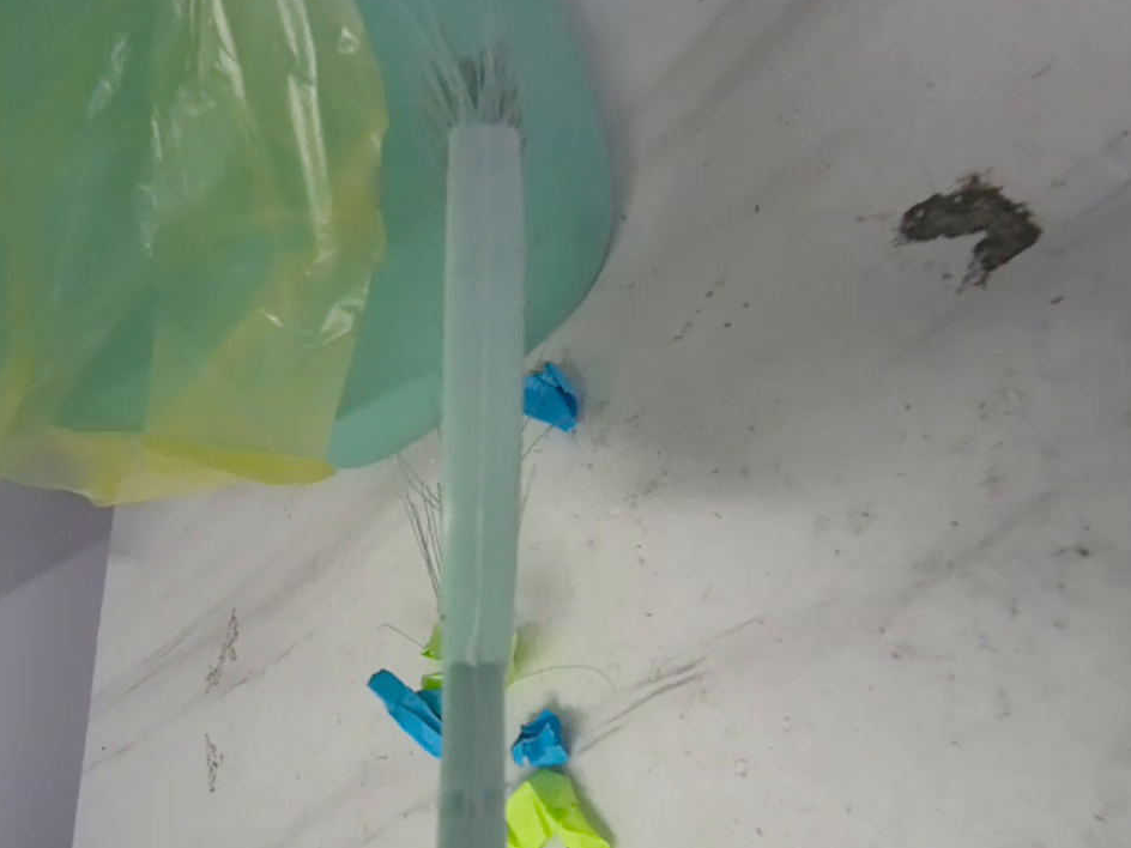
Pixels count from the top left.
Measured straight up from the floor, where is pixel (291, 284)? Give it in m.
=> 0.129m.
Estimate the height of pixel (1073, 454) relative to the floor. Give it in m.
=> 0.000m.
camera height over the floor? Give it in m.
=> 0.224m.
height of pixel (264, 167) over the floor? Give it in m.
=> 0.144m.
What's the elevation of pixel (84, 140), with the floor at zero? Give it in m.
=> 0.178m.
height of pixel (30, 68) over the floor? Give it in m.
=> 0.190m.
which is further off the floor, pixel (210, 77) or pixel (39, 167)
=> Pixel (39, 167).
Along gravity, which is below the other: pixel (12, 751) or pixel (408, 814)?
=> Pixel (408, 814).
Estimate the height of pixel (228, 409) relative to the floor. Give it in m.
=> 0.125m.
